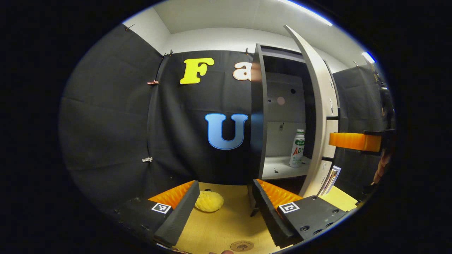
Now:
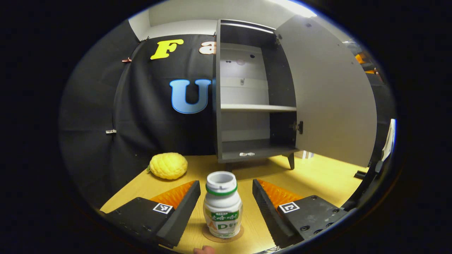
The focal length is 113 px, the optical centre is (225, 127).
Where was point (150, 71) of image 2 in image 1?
[181, 98]
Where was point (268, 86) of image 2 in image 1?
[306, 129]
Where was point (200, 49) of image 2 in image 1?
[234, 73]
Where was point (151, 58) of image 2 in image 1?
[180, 82]
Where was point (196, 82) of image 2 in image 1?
[232, 116]
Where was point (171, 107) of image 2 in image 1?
[207, 142]
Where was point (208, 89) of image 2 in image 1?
[245, 125]
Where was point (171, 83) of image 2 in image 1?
[207, 117]
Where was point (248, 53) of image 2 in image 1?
[288, 86]
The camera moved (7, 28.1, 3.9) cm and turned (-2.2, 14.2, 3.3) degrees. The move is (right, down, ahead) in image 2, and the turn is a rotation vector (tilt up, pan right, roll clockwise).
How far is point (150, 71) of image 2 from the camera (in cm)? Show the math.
Same point in image 1: (181, 98)
Lens distortion: too large to triangulate
Depth ≈ 68.5 cm
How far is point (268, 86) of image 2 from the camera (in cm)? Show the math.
Same point in image 1: (306, 129)
Lens distortion: too large to triangulate
Depth ≈ 69.1 cm
